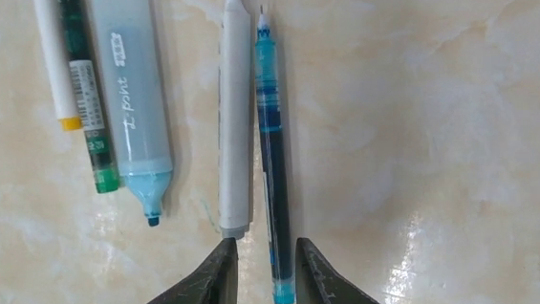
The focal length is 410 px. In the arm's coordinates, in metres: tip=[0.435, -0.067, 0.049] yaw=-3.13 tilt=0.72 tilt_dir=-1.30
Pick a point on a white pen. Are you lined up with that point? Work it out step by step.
White pen: pixel (234, 69)
Going straight down, the gripper lands at: (281, 227)
Error right in the picture ~ -0.018 m
Error up in the picture ~ 0.064 m
Picture right, in the arm's axes = (cos(yaw), sin(yaw)) = (cos(-3.13), sin(-3.13)) = (-1.000, -0.012)
Picture up, in the arm's axes = (-sin(yaw), cos(yaw)) = (0.012, -1.000)
Move = error right * picture right + error up * picture up = -0.018 * (-1.000, -0.012) + 0.064 * (0.012, -1.000) = (0.019, -0.064) m
New position = tip + move = (0.435, -0.067) + (0.019, -0.064) = (0.454, -0.131) m
Distance to move = sqrt(0.019**2 + (-0.064)**2) = 0.067 m
Lined up (within 0.02 m)? 0.067 >= 0.02, so no
